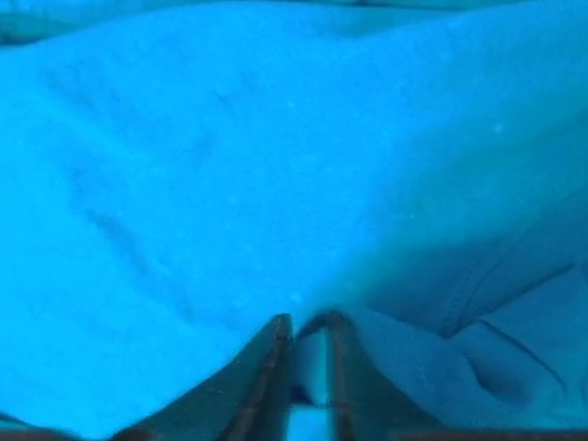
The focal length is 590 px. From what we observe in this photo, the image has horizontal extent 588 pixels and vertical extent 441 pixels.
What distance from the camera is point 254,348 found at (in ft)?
0.416

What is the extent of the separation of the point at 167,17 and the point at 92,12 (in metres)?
0.036

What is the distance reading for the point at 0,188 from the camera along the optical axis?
0.808 feet

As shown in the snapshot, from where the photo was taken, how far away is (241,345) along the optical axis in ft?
0.389

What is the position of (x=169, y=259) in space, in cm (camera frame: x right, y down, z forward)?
(-4.5, 1.4, 21.5)

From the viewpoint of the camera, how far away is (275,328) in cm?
15.0

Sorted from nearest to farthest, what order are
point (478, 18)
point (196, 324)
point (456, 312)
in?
1. point (478, 18)
2. point (456, 312)
3. point (196, 324)

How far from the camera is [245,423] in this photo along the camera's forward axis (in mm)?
96

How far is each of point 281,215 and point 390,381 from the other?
96mm

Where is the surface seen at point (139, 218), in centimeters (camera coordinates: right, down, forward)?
(-5.5, 0.0, 21.5)

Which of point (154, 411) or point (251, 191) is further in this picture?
point (251, 191)

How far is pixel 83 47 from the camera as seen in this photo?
180 millimetres

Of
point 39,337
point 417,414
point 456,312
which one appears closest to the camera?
point 417,414

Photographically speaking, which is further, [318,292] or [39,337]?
[39,337]

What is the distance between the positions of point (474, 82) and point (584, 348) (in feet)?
0.242

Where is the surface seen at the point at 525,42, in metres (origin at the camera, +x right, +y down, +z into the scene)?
(0.048, -0.037, 0.122)

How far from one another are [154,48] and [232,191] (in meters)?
0.048

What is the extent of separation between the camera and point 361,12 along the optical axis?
14.6 cm

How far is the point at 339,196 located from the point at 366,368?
3.04 inches

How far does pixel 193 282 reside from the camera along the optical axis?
0.213 metres

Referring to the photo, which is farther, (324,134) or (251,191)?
(251,191)

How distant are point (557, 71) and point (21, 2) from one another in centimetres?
17.0

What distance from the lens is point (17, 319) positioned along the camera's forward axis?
27.2 centimetres
